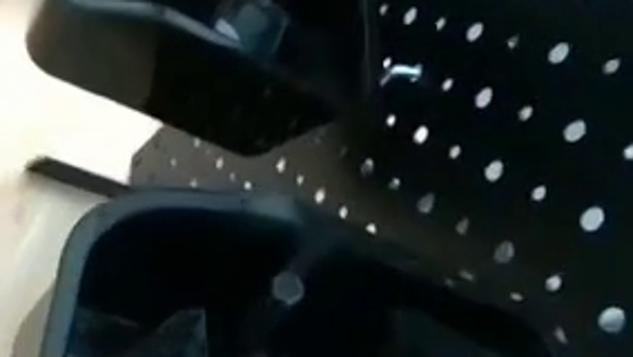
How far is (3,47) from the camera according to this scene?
45.1 cm

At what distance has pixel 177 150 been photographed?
426 millimetres

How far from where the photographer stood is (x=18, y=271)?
0.397 m

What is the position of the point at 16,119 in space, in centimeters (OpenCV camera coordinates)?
(-19.0, -3.8, 43.6)

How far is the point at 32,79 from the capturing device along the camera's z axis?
1.492ft

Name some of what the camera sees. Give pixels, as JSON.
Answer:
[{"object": "open bin", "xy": [157, 246]}]

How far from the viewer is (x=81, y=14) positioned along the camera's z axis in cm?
22.1

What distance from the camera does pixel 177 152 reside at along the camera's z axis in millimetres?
425

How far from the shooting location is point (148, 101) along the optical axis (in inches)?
10.42

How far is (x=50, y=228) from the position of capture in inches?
16.55
